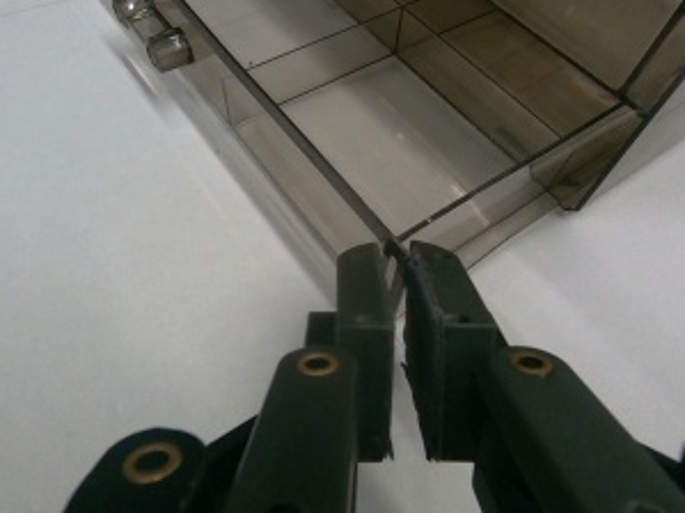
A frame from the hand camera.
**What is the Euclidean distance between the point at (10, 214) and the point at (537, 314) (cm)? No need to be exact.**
It's about 14 cm.

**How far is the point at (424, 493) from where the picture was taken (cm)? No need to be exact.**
Approximately 10 cm.

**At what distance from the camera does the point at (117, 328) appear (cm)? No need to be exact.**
It's about 12 cm away.

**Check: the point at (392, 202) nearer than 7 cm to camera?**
no

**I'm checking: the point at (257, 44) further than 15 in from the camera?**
no

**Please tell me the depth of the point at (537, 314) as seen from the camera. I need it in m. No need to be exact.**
Roughly 0.13 m from the viewpoint.

